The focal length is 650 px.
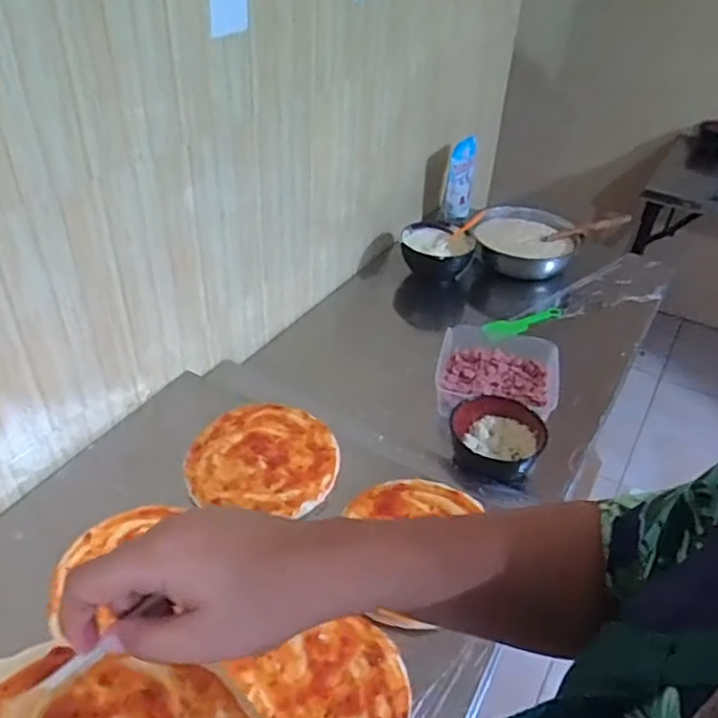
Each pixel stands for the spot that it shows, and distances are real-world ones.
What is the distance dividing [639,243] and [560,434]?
2.716 ft

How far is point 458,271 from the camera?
142.8 centimetres

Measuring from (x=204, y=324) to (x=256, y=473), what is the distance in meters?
0.32

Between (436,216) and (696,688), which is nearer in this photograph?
(696,688)

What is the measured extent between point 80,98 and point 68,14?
8.2cm

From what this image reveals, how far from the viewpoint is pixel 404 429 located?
1063 mm

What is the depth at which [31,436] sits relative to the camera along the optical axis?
0.83 meters

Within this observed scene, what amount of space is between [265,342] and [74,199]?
528 mm

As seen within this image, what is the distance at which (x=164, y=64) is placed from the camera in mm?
790

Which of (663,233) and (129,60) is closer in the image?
(129,60)

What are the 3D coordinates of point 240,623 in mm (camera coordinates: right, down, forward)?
(-55, 122, 300)

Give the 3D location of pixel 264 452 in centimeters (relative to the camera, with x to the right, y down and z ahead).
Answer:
(-13.1, 12.9, 89.7)

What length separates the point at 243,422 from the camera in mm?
944

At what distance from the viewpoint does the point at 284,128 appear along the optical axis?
3.532 ft

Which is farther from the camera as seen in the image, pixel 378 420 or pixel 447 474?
pixel 378 420

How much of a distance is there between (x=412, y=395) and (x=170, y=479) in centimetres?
54.2

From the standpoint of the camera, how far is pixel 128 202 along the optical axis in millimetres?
833

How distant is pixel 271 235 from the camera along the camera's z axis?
1.17 metres

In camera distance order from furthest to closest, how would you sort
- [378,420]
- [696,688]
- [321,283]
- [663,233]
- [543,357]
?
[663,233] → [321,283] → [543,357] → [378,420] → [696,688]

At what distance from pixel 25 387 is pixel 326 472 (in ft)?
1.29

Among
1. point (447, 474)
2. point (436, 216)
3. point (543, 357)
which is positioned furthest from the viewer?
point (436, 216)

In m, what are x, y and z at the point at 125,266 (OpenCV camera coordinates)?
(-0.316, -0.125, 0.877)

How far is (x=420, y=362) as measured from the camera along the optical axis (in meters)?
1.35
